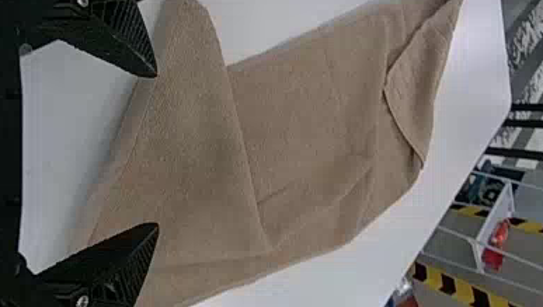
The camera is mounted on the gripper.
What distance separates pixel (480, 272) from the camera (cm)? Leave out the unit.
183.2
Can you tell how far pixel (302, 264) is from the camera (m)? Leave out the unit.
0.421
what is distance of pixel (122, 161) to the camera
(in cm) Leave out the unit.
26.8
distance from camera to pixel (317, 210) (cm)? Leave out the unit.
39.8
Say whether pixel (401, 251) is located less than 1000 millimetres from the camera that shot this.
Yes
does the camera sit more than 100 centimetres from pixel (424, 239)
No
